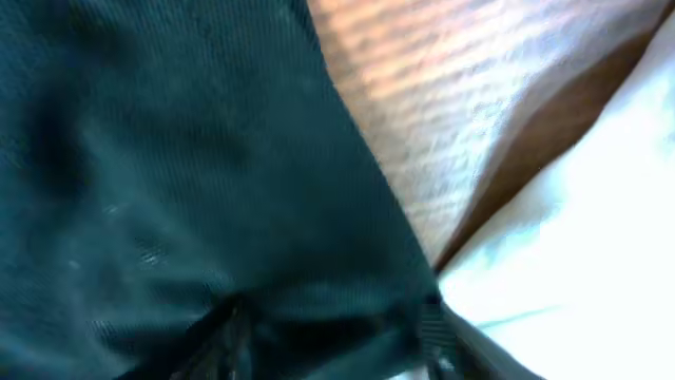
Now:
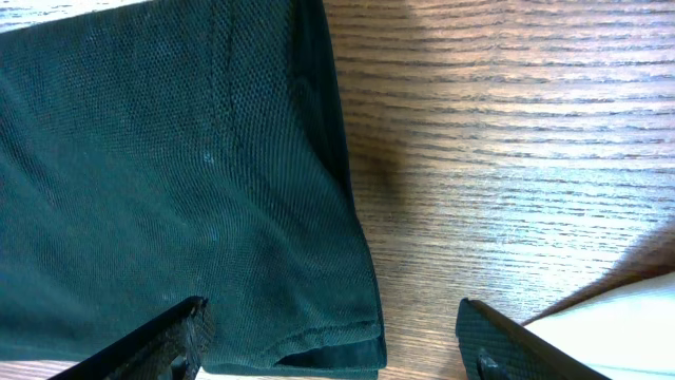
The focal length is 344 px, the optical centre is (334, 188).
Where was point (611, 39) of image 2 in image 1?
out of view
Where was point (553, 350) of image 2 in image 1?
on the gripper
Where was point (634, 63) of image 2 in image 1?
out of view
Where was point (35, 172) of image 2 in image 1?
out of view
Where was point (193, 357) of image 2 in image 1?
on the gripper
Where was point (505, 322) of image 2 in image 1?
on the gripper
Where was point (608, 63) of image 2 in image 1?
out of view
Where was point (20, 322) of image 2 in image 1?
out of view
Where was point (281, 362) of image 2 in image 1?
out of view
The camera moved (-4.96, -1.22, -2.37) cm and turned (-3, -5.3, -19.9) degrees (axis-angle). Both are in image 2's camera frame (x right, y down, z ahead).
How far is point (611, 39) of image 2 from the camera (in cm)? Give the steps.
In image 1: out of view, so can't triangulate
Estimated depth ≈ 8.3 cm
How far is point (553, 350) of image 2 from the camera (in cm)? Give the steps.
In image 1: it moves with the camera, so can't triangulate
Estimated depth ≈ 6.4 cm
